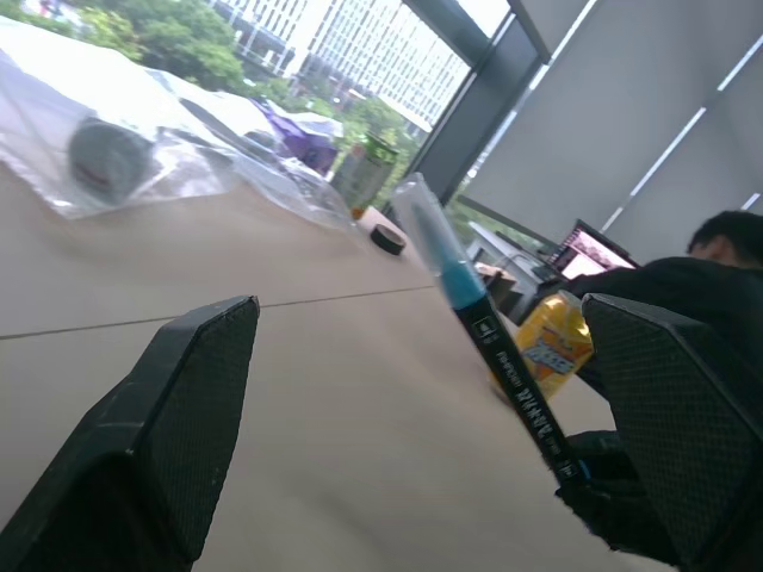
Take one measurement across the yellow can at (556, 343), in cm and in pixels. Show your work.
True size ≈ 6.1 cm
Edge pixels: (529, 317), (580, 366)
Apparent size = sqrt((580 - 529)^2 + (366 - 317)^2) = 71 px
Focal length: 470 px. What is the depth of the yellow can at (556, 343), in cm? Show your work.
Distance = focal length * true size / apparent size = 470 * 6.1 / 71 = 40.4 cm
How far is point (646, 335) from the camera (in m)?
0.08
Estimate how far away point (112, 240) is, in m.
0.30
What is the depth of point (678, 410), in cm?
7.0
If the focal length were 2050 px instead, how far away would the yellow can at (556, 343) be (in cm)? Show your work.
Distance = focal length * true size / apparent size = 2050 * 6.1 / 71 = 176.1 cm
